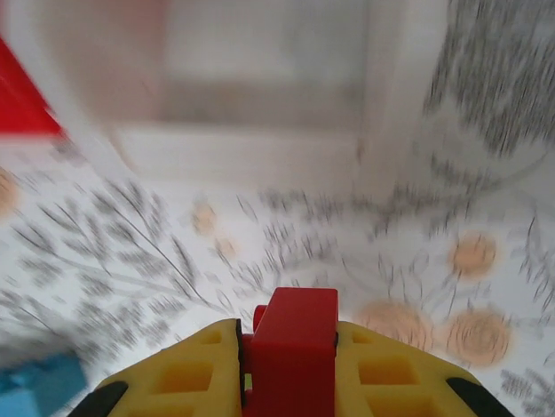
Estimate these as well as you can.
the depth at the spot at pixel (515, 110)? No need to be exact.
6in
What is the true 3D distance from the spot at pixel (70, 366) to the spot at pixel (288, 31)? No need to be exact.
8in
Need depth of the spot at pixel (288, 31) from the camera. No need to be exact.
6in
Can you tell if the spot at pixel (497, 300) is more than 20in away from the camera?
no
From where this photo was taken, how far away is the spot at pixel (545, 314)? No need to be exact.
6in
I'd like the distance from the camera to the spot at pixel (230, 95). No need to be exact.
7in
